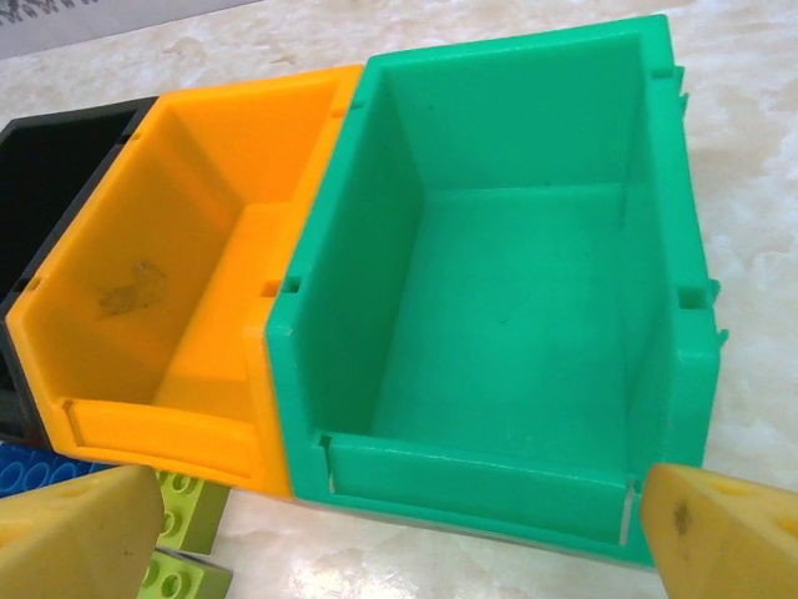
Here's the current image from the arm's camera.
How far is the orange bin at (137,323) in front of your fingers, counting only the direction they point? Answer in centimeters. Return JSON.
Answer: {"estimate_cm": 14.7}
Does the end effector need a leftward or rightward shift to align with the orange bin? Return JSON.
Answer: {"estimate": "left"}
